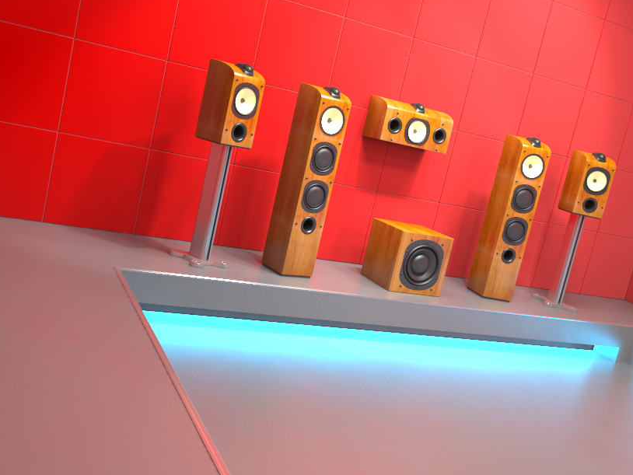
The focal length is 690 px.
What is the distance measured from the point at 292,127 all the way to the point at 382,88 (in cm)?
86

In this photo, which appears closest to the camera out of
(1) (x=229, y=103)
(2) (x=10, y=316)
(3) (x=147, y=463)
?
(3) (x=147, y=463)

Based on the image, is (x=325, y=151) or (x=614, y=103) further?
(x=614, y=103)

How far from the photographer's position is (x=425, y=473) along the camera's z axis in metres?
2.44

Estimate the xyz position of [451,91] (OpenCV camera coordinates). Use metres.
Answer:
(0.89, -0.97, 4.56)

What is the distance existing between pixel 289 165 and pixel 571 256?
210 cm

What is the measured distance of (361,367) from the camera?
11.0 ft

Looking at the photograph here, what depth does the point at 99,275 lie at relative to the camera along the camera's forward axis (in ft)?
9.73

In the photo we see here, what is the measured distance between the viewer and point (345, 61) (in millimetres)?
4203

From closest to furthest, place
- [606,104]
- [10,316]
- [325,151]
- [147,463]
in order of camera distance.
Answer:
[147,463]
[10,316]
[325,151]
[606,104]

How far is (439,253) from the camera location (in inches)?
160

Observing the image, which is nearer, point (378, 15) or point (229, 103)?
point (229, 103)

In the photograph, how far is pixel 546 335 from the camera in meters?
4.34

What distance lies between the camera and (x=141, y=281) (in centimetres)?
320

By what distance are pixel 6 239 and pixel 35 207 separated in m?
0.52

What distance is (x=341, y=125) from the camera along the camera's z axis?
3703 millimetres

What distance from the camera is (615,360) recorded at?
4.65 meters

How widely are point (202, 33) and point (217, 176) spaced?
2.90 feet

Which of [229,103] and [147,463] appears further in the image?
[229,103]

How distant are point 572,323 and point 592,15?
2.18 meters

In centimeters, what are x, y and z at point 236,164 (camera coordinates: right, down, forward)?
(-48, -43, 407)

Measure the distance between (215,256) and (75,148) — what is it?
959mm

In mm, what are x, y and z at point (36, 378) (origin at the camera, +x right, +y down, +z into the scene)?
(-767, 385, 1875)
